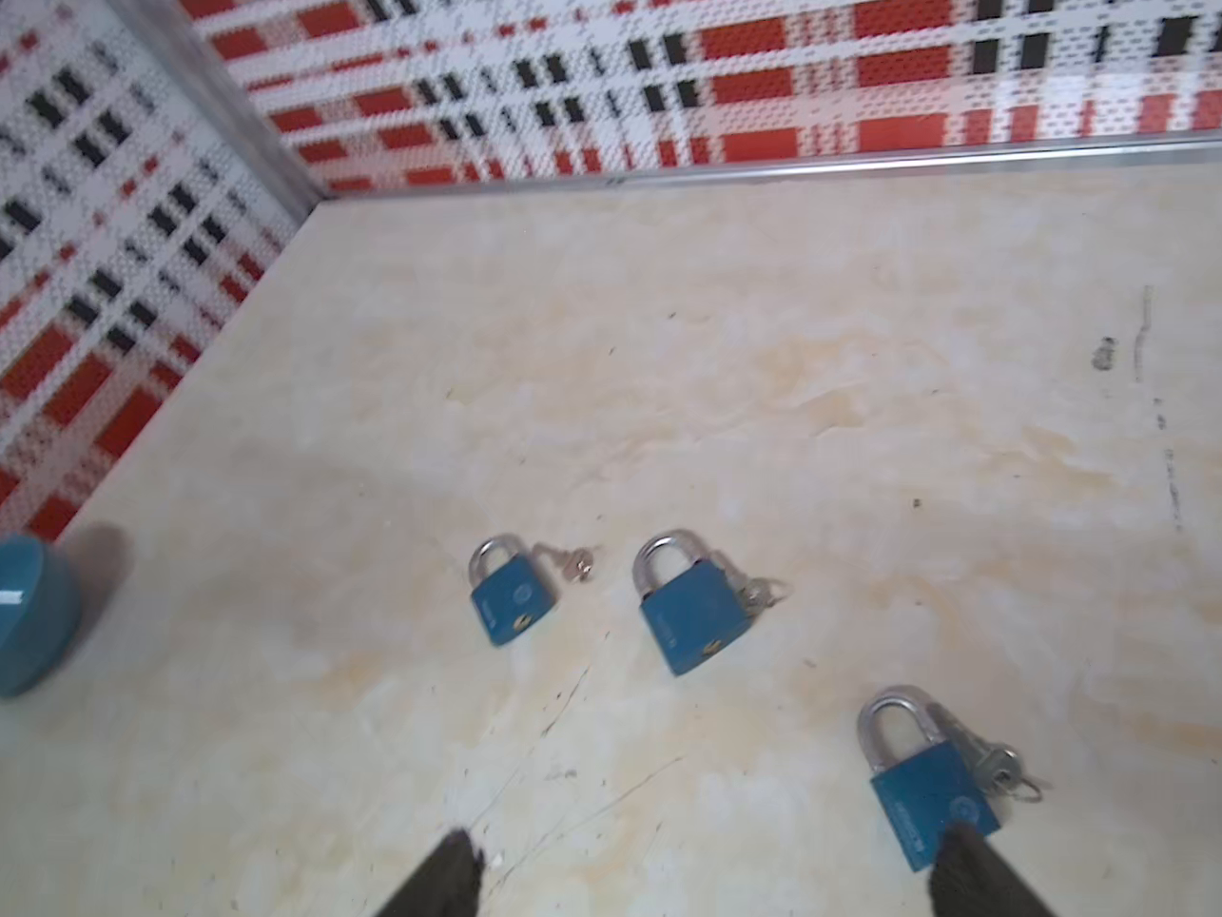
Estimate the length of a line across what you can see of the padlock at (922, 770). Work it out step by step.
Real size ≈ 3.6 cm
Endpoints: (877, 794), (959, 751)
Apparent size = √((959 - 877)² + (794 - 751)²) = 93 px
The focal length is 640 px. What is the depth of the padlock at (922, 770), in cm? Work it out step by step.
Distance = focal length × real size / apparent size = 640 × 3.6 / 93 = 24.8 cm
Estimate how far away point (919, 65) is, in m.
0.46
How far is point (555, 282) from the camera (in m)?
0.50
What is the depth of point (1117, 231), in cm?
37.7
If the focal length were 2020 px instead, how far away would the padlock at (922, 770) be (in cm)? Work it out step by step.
Distance = focal length × real size / apparent size = 2020 × 3.6 / 93 = 78.2 cm
